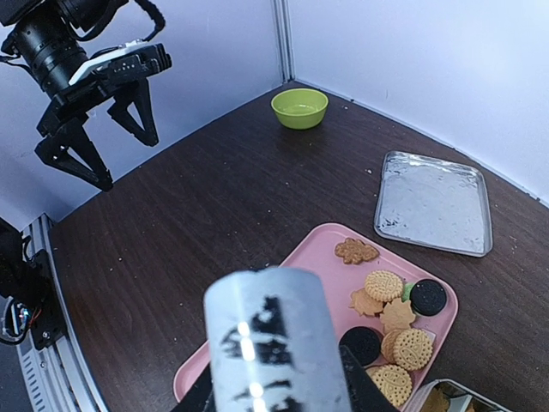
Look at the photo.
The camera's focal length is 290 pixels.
At what distance from the camera does point x=427, y=342 appear? [m] roughly 0.265 m
Give me the depth of point x=331, y=73. [m] roughly 0.669 m
How far does the camera sit from point x=510, y=245? [m] roughly 0.344 m
Point x=510, y=245 to point x=154, y=345, how far? [m] roughly 0.523 m
When you look at this photo, can you tell me which of the two, point x=154, y=345 or point x=482, y=162, is positioned farther away from the camera that took it? point x=482, y=162
